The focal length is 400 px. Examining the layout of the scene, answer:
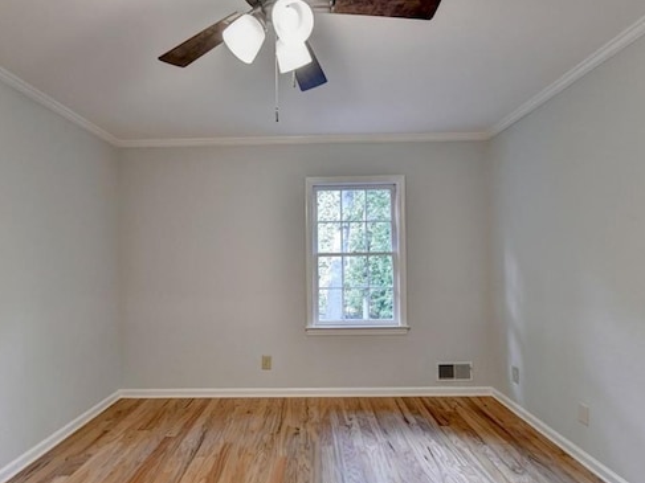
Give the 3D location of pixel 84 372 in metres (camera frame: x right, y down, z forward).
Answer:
(-1.92, 1.06, 3.02)

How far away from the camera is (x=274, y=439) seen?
2774mm

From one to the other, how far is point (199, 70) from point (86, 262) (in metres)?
1.85

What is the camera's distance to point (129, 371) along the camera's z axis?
3.62 meters

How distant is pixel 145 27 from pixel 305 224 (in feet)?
7.14

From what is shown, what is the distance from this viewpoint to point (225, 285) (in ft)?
12.2

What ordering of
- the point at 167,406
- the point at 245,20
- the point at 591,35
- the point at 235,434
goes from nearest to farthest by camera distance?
the point at 245,20 → the point at 591,35 → the point at 235,434 → the point at 167,406

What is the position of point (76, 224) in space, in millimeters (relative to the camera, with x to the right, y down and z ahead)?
(-1937, -135, 2984)

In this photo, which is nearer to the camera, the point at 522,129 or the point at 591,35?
the point at 591,35

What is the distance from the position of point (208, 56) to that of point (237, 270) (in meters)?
2.00

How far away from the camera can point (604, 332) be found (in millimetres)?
2425

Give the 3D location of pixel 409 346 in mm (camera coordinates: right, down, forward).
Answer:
(799, 976, 3768)

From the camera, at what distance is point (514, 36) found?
2.20m

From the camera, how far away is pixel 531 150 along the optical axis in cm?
317

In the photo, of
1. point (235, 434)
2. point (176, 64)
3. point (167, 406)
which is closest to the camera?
point (176, 64)

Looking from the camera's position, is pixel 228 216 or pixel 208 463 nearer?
pixel 208 463

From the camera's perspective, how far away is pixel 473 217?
153 inches

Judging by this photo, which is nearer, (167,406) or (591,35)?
(591,35)

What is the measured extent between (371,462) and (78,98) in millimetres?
3117

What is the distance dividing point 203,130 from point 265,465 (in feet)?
8.81

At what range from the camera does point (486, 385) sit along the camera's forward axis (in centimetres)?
378

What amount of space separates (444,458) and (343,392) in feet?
4.13

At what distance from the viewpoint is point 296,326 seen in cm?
372
